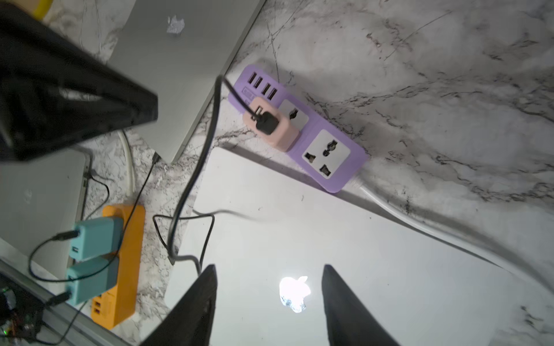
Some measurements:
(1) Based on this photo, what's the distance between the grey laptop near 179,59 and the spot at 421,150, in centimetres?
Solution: 32.0
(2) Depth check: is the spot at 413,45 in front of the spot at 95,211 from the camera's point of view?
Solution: Yes.
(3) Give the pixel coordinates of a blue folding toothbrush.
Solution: Blue folding toothbrush not found.
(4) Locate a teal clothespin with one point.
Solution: Not in frame.
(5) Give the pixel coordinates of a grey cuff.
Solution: No grey cuff visible.
